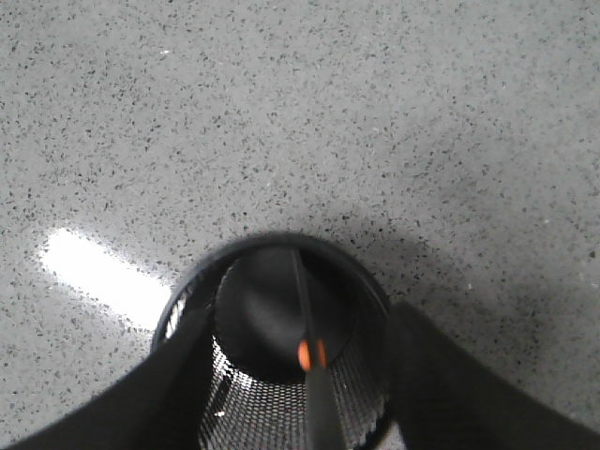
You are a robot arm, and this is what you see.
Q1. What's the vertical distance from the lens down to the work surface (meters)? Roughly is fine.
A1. 0.26

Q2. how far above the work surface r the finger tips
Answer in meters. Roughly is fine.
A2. 0.14

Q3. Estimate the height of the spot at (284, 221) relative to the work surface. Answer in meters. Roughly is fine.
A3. 0.00

